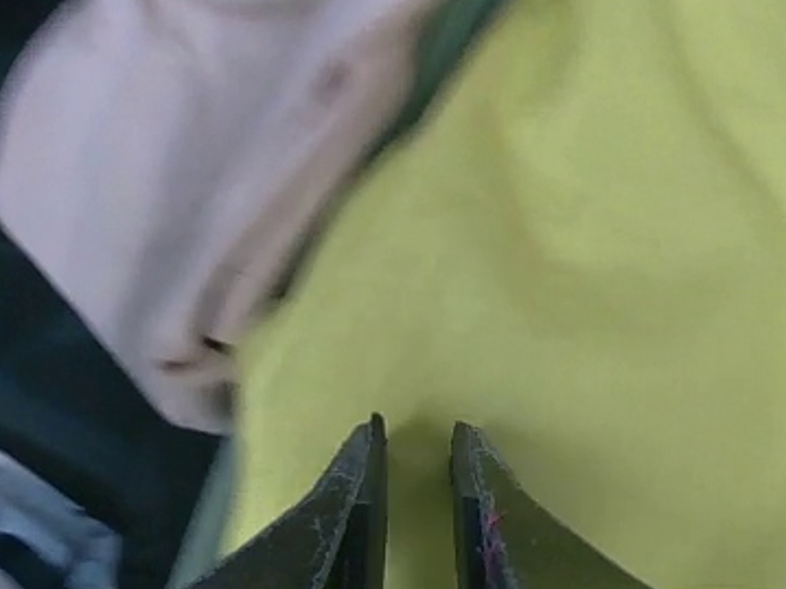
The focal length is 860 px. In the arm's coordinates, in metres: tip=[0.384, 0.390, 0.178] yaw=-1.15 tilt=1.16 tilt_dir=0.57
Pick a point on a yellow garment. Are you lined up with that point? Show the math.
Yellow garment: at (758, 231)
Spot straight below the gripper: (431, 449)
Offset right in the image ≈ 0.060 m
Offset up in the image ≈ 0.043 m
Image right, in the arm's axes = (cos(yaw), sin(yaw)) = (cos(-1.15), sin(-1.15)) = (0.408, -0.913)
Image up, in the arm's axes = (-sin(yaw), cos(yaw)) = (0.913, 0.408)
Move = offset right × image right + offset up × image up = 0.060 × (0.408, -0.913) + 0.043 × (0.913, 0.408) = (0.064, -0.037) m
New position = tip + move = (0.384, 0.390) + (0.064, -0.037) = (0.448, 0.353) m
Distance to move = √(0.064² + (-0.037)²) = 0.074 m
Lined up (within 0.02 m)? 0.074 ≥ 0.02, so no
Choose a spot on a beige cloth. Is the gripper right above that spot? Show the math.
Beige cloth: at (185, 117)
Spot straight below the gripper: (431, 449)
Offset right in the image ≈ -0.125 m
Offset up in the image ≈ 0.137 m
Image right, in the arm's axes = (cos(yaw), sin(yaw)) = (cos(-1.15), sin(-1.15)) = (0.408, -0.913)
Image up, in the arm's axes = (-sin(yaw), cos(yaw)) = (0.913, 0.408)
Move = offset right × image right + offset up × image up = -0.125 × (0.408, -0.913) + 0.137 × (0.913, 0.408) = (0.074, 0.170) m
New position = tip + move = (0.384, 0.390) + (0.074, 0.170) = (0.458, 0.560) m
Distance to move = √(0.074² + 0.170²) = 0.185 m
Lined up (within 0.02 m)? 0.185 ≥ 0.02, so no
